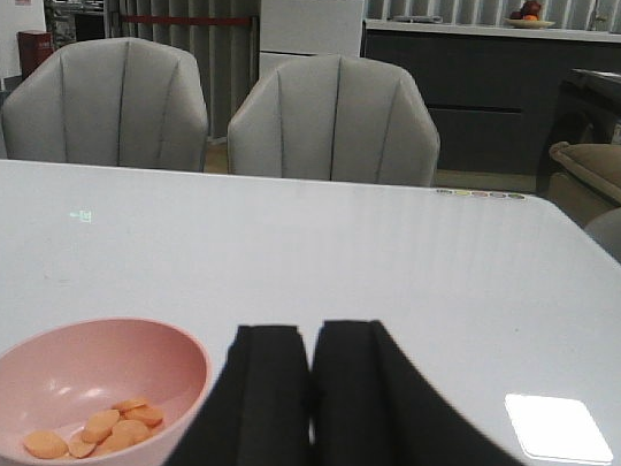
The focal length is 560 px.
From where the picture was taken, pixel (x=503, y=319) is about 55.1 cm away.
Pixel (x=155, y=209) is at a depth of 75.8 cm.
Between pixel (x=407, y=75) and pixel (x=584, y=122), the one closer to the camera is pixel (x=407, y=75).
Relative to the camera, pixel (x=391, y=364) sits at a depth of 10.5 cm.
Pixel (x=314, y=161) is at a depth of 134.6 cm.
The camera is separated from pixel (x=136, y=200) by 78.7 cm.
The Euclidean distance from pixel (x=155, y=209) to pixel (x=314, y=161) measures 64.2 cm.
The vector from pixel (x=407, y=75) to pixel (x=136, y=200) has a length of 77.4 cm.
